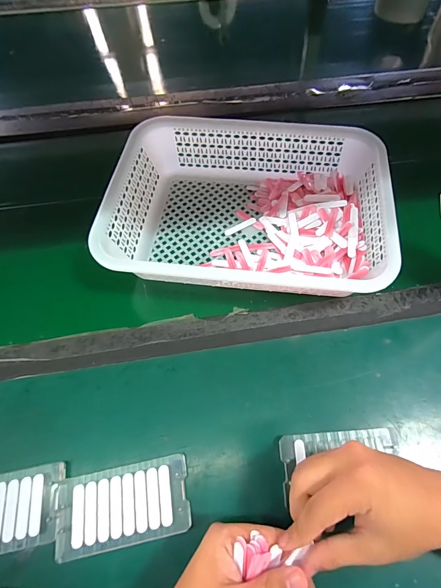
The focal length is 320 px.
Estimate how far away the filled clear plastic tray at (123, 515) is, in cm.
31.6
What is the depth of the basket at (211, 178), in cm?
44.6
